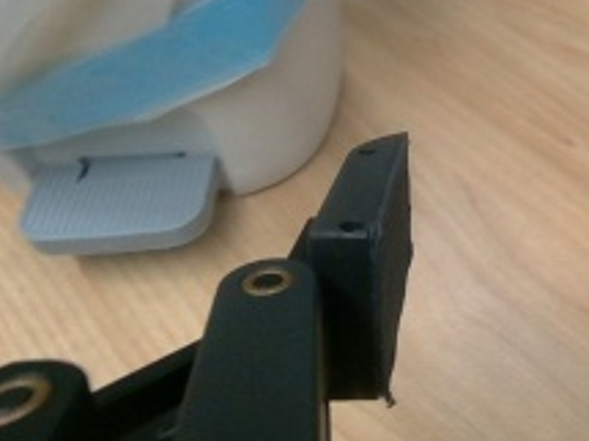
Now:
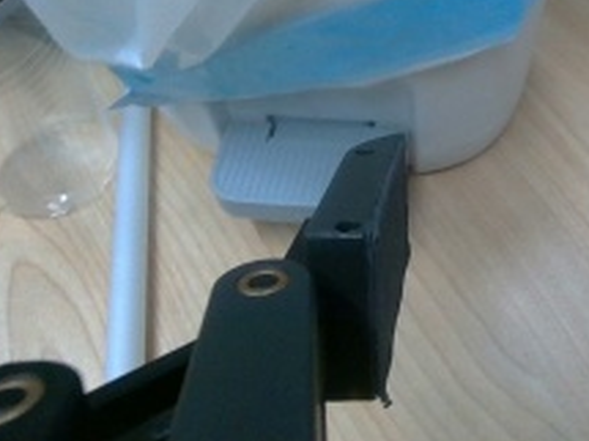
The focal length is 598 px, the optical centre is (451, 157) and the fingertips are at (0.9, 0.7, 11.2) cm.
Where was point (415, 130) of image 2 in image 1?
[221, 155]
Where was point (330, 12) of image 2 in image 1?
[91, 57]
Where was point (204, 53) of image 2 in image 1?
out of view
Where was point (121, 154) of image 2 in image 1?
out of view
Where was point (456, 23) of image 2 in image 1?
[212, 55]
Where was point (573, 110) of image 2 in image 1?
[387, 123]
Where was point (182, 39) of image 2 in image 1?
out of view
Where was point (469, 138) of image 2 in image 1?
[279, 158]
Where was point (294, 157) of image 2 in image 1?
[110, 192]
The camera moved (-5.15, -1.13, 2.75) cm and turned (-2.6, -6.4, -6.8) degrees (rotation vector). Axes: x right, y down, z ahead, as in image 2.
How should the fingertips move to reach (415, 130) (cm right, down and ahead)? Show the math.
Same point in image 1: (221, 155)
Lens distortion: small
Corrected for the turn = (221, 155) rotated by (2.6, 6.4, 6.8) degrees = (298, 106)
Parallax in x = 298 − 415 = -117 px
Pixels from centre = 298 − 451 = -153 px
Depth = (focal length × move right − pixels from centre × move ahead) ÷ parallax = (598 × (-5.15) − (-153) × 2.75) ÷ (-117) = (-3079.7 − (-420.75)) ÷ (-117) = -2658.95 ÷ (-117) = 22.7 cm
Right of the camera = (x − centre x) × depth ÷ focal length = (415 − 451) × 22.7 ÷ 598 = -1.4 cm
Down from the camera = (y − centre y) × depth ÷ focal length = (130 − 157) × 22.7 ÷ 598 = -1.0 cm
Offset = (right, down, depth) − fingertips = (-1.4, -1.0, 22.7) − (0.9, 0.7, 11.2) = (-2.3, -1.7, 11.5) cm
Would closing now pinch that exact spot? no
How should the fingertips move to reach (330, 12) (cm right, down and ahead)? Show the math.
Same point in image 1: (91, 57)
Lens distortion: small
Corrected for the turn = (91, 57) rotated by (2.6, 6.4, 6.8) degrees = (188, -1)
Parallax in x = 188 − 330 = -142 px
Pixels from centre = 188 − 451 = -263 px
Depth = (focal length × move right − pixels from centre × move ahead) ÷ parallax = (598 × (-5.15) − (-263) × 2.75) ÷ (-142) = (-3079.7 − (-723.25)) ÷ (-142) = -2356.45 ÷ (-142) = 16.6 cm
Right of the camera = (x − centre x) × depth ÷ focal length = (330 − 451) × 16.6 ÷ 598 = -3.4 cm
Down from the camera = (y − centre y) × depth ÷ focal length = (12 − 157) × 16.6 ÷ 598 = -4.0 cm
Offset = (right, down, depth) − fingertips = (-3.4, -4.0, 16.6) − (0.9, 0.7, 11.2) = (-4.3, -4.7, 5.4) cm
Would closing now pinch that exact spot? no
